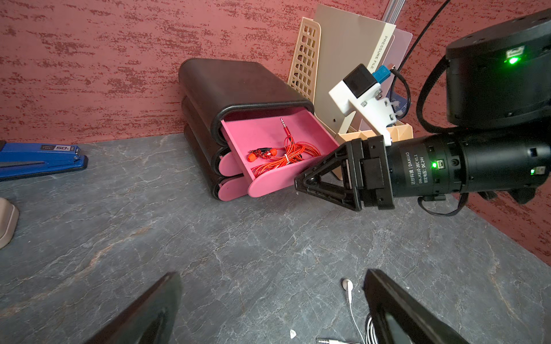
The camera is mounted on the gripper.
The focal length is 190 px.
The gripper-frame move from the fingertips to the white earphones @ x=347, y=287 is 11.5 centimeters to the right, 20.0 centimeters down and 12.9 centimeters forward.
